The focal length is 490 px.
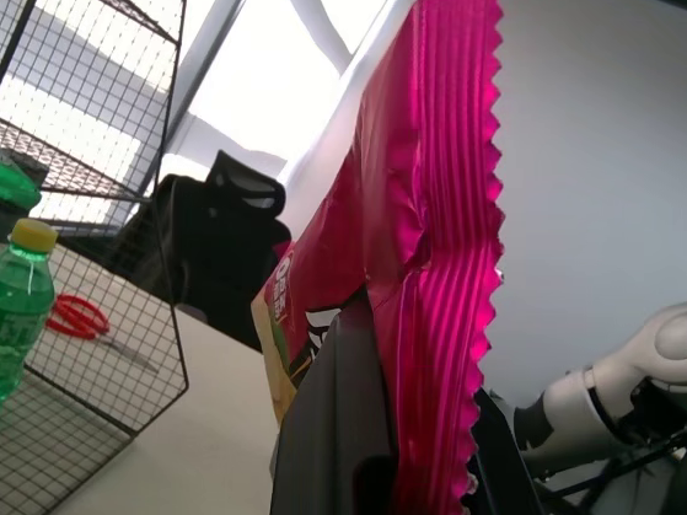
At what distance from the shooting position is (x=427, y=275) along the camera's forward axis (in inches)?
2.61

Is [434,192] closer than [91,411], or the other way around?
[434,192]

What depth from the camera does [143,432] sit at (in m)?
0.461

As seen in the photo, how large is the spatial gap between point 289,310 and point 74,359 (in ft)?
1.525

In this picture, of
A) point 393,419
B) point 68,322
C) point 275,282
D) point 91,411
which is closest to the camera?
point 393,419

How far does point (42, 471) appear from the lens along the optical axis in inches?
13.97

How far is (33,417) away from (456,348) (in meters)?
0.457

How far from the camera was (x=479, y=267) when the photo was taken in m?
0.064

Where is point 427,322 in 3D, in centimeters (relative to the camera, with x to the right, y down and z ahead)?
(1.1, 0.9, 6.4)

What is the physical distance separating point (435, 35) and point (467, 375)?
0.048m

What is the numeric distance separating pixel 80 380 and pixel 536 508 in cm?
51.8

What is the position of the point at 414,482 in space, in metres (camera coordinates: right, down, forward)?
(0.009, 0.029, 0.061)

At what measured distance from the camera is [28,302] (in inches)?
13.84

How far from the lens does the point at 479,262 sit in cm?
6.5

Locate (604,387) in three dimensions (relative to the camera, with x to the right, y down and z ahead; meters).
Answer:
(0.196, 0.098, 0.364)

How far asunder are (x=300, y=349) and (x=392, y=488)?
0.076m

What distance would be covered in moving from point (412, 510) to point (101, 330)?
0.618 metres

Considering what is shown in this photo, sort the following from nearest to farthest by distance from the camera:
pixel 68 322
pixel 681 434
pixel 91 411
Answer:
pixel 681 434, pixel 91 411, pixel 68 322

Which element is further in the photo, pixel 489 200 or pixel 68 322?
pixel 68 322

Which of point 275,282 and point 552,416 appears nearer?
point 275,282

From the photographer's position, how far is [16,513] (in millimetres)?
312

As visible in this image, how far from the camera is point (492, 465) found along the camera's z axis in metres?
0.065

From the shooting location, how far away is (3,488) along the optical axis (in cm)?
32.4
